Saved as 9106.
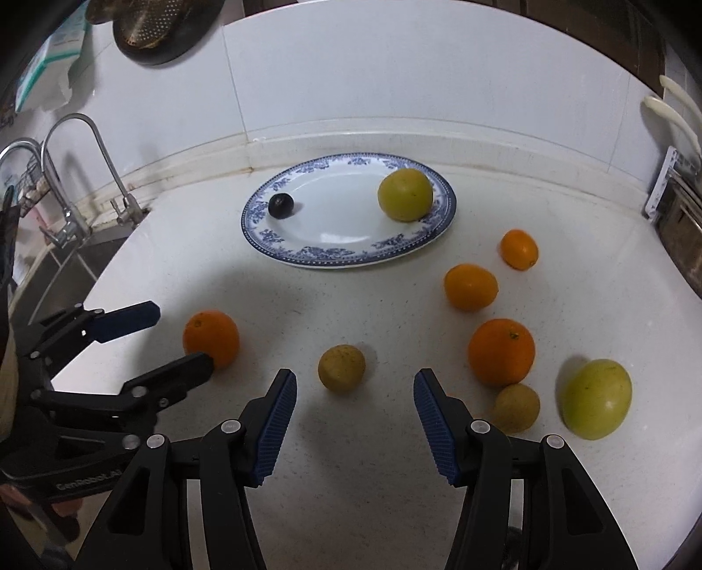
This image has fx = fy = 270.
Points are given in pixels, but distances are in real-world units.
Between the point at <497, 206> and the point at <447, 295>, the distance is 6 in.
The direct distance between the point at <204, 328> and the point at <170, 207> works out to 13 in.
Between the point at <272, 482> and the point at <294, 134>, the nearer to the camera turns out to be the point at <272, 482>.
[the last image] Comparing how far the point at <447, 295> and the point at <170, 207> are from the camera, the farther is the point at <170, 207>.
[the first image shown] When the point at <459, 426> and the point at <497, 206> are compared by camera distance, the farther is the point at <497, 206>.
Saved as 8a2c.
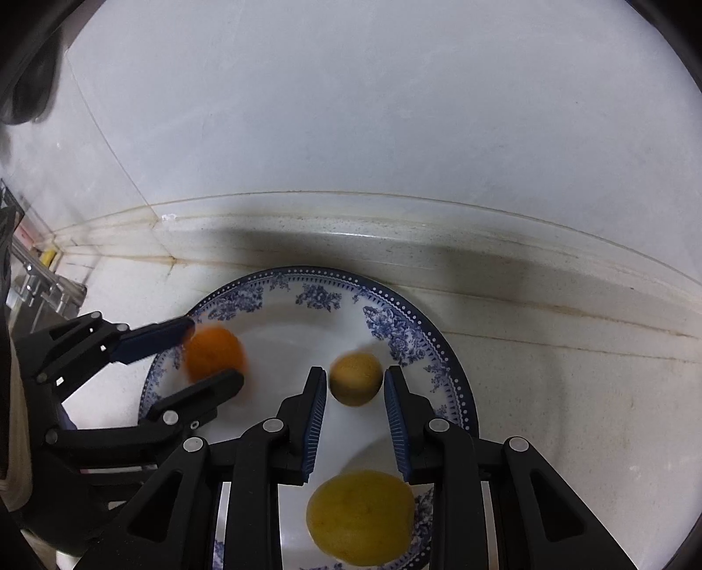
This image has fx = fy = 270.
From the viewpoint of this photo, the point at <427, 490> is 4 in away.
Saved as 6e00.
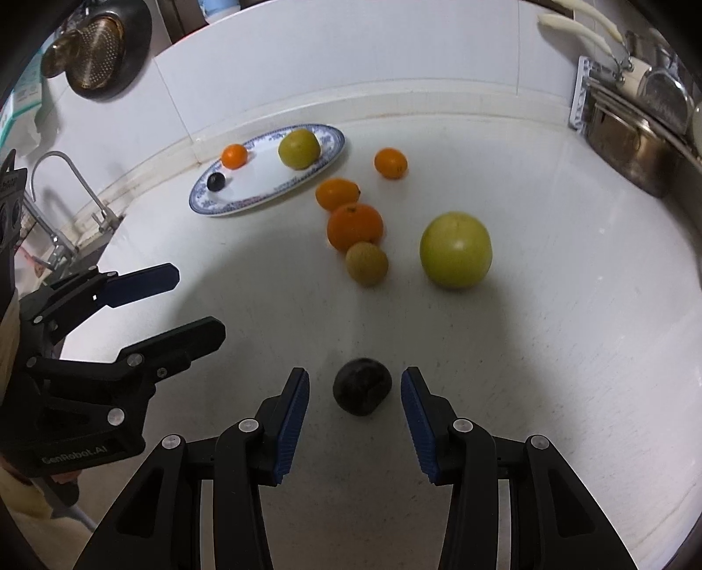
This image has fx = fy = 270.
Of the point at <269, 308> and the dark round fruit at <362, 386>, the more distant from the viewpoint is the point at <269, 308>.
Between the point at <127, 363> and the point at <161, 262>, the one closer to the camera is the point at <127, 363>.
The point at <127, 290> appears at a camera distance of 5 in.
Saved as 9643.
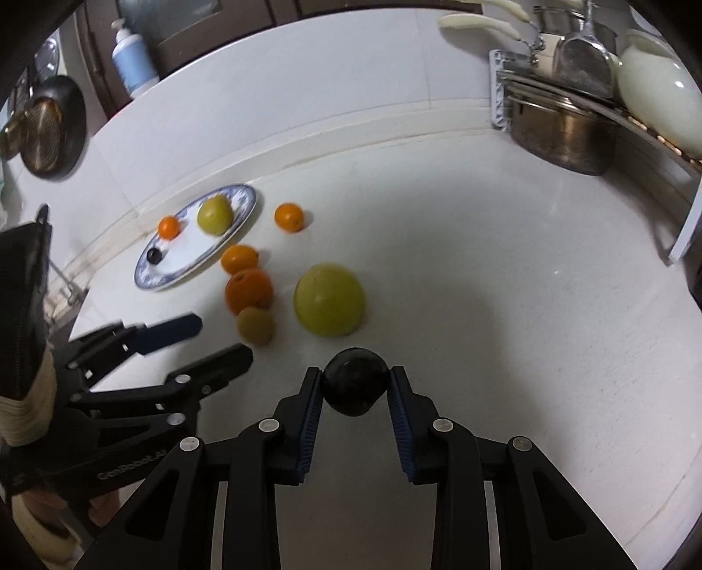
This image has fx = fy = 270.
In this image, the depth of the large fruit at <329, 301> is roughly 6 in.
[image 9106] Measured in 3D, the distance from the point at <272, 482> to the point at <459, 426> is 4 in.
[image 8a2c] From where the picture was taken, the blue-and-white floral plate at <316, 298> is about 7 in away.
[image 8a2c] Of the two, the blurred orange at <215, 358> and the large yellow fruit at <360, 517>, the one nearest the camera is the large yellow fruit.
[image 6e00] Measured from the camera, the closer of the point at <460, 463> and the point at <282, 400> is the point at <460, 463>.
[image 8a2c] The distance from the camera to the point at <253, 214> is 7 in.
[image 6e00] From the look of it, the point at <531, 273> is 7 in from the camera.
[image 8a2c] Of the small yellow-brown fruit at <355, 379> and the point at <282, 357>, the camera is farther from the point at <282, 357>.
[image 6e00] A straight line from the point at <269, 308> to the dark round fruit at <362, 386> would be 4 in long.
